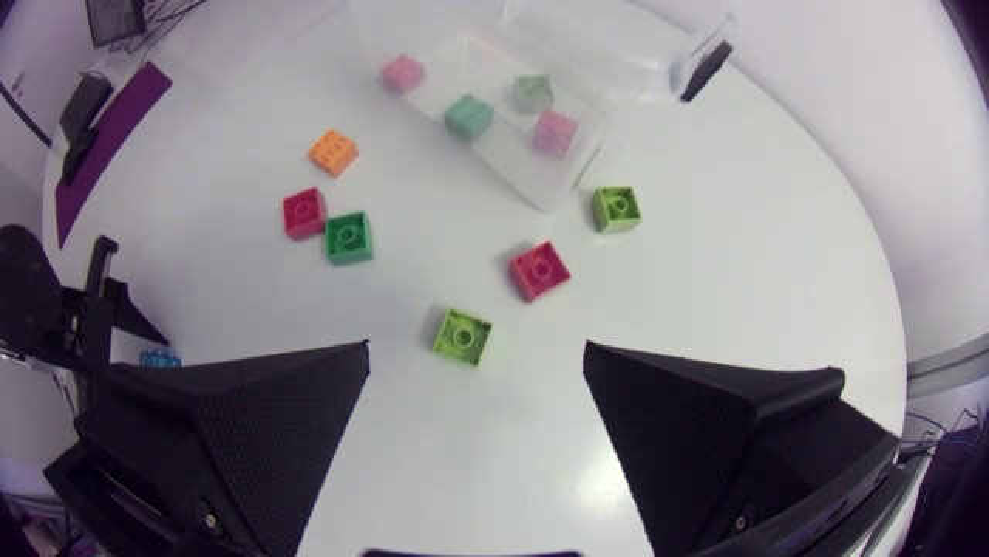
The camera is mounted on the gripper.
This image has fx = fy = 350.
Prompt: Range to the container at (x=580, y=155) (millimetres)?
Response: About 186 millimetres

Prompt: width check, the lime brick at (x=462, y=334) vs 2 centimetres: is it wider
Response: Yep

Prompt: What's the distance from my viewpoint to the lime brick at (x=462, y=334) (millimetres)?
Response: About 232 millimetres

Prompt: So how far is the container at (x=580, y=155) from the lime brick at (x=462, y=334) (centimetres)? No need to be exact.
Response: About 14 centimetres

